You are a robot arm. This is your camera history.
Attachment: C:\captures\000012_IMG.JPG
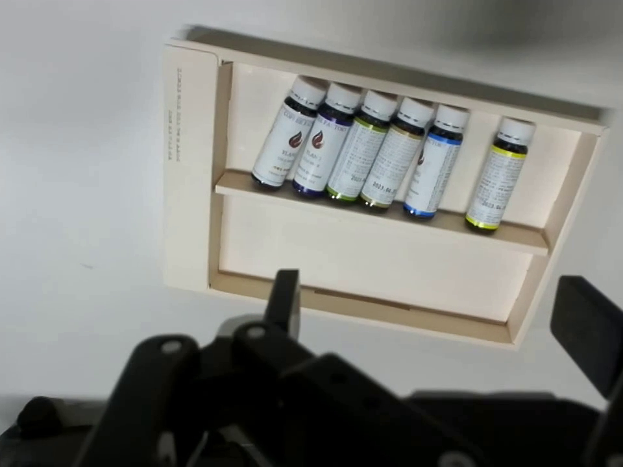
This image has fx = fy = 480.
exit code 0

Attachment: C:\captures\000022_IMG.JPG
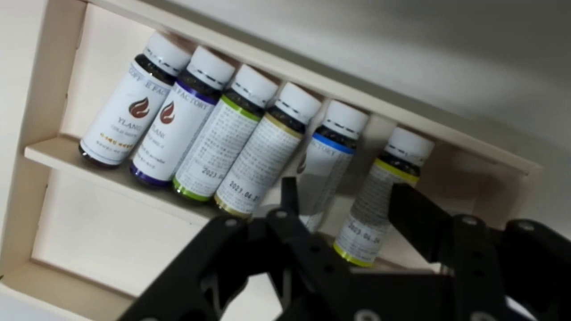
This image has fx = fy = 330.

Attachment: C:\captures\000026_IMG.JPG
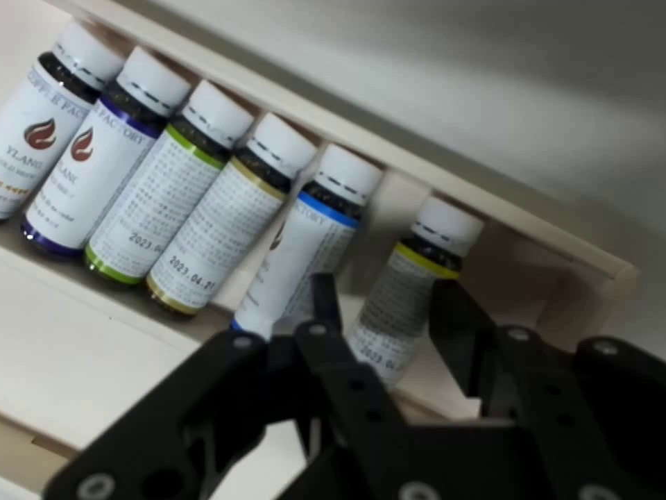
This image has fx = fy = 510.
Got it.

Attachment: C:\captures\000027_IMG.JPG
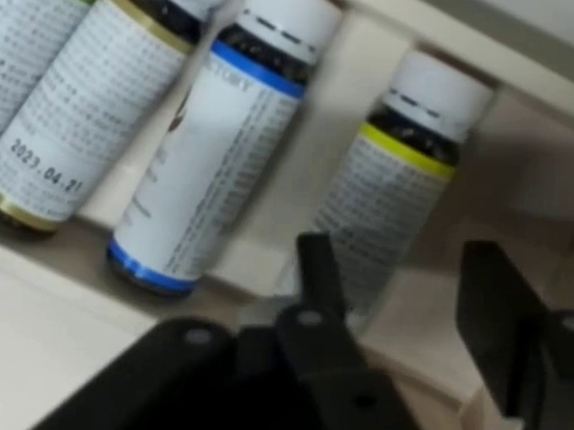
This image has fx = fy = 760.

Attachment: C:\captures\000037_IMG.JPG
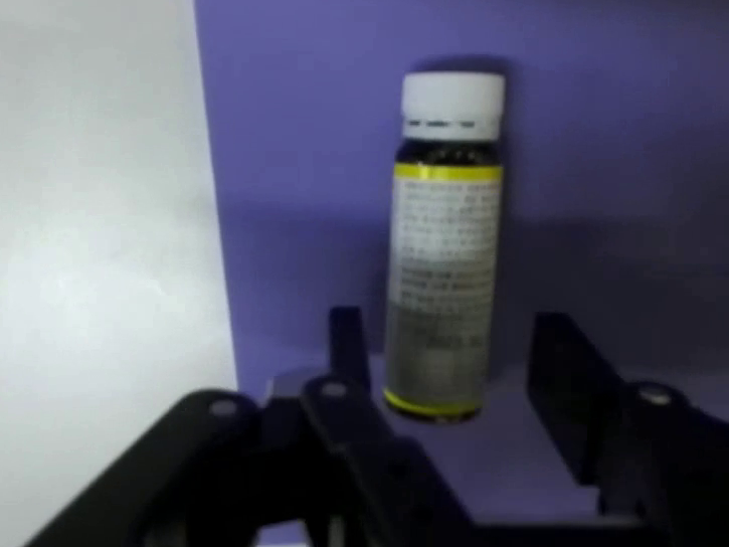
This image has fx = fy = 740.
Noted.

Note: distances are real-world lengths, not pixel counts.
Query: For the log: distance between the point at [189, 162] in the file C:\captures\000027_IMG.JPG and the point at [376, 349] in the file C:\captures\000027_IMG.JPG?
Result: 7.3 centimeters
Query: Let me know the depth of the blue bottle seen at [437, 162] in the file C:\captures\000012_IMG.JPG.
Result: 31.7 centimeters
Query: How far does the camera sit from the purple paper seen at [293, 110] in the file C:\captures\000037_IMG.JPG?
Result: 17.7 centimeters
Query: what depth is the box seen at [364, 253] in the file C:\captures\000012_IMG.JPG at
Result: 37.3 centimeters
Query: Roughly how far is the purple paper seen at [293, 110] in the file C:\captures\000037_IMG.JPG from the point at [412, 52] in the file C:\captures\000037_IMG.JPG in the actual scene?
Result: 3.1 centimeters
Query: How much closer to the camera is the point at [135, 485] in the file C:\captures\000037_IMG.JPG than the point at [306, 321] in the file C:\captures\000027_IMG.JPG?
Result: 2.9 centimeters
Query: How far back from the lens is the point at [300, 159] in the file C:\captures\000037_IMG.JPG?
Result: 18.0 centimeters
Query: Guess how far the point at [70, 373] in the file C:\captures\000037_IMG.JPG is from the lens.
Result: 19.0 centimeters
